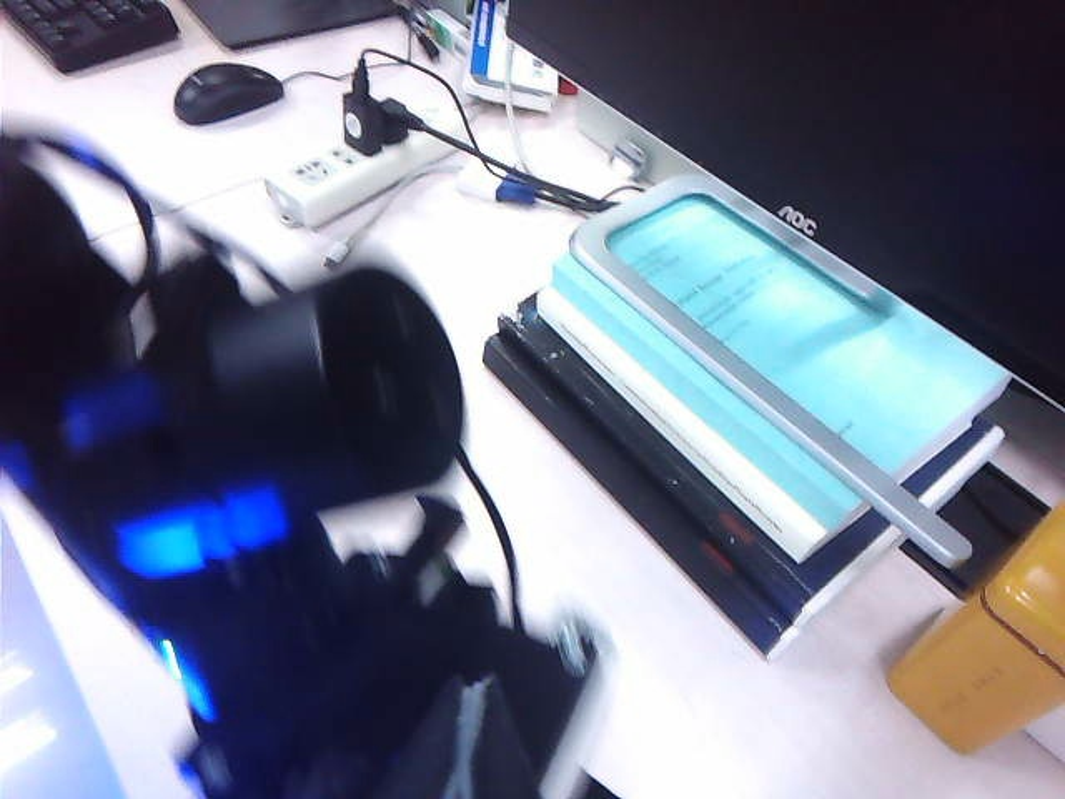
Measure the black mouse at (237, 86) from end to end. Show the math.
Physical span ~ 10.1 cm
Edge pixels: (174, 102), (274, 77)
Apparent span = sqrt((274 - 174)**2 + (102 - 77)**2) = 103 px
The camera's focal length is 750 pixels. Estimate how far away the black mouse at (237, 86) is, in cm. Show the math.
Distance = focal length * physical span / apparent span = 750 * 10.1 / 103 = 73.5 cm
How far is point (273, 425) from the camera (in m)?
0.160
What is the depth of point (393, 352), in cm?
17.3
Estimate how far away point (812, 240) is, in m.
0.428
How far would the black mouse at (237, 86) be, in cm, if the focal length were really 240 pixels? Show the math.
Distance = focal length * physical span / apparent span = 240 * 10.1 / 103 = 23.5 cm
